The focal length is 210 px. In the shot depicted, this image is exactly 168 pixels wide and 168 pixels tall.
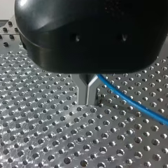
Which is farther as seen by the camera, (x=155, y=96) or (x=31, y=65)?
(x=31, y=65)

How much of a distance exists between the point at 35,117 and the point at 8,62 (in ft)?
0.515

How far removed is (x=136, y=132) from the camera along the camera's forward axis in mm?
273

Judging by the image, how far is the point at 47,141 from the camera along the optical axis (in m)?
0.273

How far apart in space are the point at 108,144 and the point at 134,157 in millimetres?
33

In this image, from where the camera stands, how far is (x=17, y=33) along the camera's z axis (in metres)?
0.483

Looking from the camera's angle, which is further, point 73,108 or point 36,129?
point 73,108

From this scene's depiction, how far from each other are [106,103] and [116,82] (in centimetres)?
4.8

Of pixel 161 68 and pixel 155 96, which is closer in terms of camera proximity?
pixel 155 96

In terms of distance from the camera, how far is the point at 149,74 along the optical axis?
1.144 ft

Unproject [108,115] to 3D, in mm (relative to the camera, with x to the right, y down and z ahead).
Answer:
(33, 43, 296)

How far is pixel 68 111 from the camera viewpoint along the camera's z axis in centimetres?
30.6

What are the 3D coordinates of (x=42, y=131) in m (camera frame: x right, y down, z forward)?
(-0.056, 0.065, 0.284)

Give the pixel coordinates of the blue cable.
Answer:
[147, 113]

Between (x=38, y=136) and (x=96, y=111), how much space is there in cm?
8.8

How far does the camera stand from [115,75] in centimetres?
35.3

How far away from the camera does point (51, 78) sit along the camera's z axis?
1.192 ft

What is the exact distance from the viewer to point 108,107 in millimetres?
306
